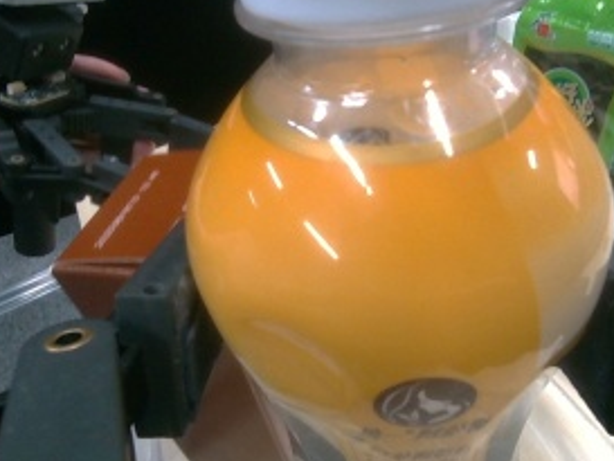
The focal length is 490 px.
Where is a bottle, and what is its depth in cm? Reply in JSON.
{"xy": [399, 205], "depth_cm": 5.7}
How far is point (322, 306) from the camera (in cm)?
5.8
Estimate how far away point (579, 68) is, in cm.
33.7
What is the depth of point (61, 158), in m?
0.22
